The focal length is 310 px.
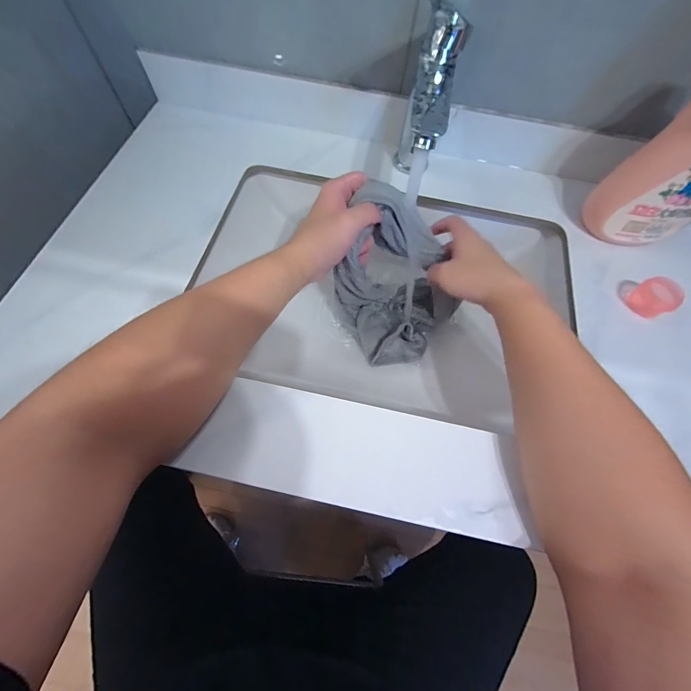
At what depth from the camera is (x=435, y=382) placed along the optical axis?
1.410 ft

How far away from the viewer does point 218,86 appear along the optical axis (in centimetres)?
46.6

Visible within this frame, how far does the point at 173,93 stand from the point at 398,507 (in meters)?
0.637

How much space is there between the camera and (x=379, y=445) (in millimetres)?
301

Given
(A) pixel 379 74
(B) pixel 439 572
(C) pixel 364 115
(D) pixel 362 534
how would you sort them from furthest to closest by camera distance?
(D) pixel 362 534
(B) pixel 439 572
(C) pixel 364 115
(A) pixel 379 74

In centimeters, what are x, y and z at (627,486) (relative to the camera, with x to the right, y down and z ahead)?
(19.9, 10.0, 22.2)

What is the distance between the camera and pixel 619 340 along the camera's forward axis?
1.156 feet

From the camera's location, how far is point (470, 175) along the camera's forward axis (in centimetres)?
46.3

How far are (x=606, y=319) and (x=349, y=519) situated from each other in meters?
0.866

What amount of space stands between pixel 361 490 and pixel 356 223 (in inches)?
10.12

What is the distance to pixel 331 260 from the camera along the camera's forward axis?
0.343 metres

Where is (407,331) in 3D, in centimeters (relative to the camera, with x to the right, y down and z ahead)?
(9.1, -2.1, 45.9)

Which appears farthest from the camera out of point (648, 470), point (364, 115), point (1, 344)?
point (364, 115)

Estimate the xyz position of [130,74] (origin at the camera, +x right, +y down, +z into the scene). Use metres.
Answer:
(-0.311, -0.392, 0.457)

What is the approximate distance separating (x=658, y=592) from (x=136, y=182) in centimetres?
65.3

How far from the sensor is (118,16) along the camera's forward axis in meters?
0.402

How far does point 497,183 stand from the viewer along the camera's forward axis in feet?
1.516

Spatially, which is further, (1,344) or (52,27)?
(52,27)

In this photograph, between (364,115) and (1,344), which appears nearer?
(1,344)

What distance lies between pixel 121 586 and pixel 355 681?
424mm

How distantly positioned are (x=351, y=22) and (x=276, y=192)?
0.219 metres

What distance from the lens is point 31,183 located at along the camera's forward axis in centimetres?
41.5

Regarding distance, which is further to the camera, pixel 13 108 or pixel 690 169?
pixel 13 108
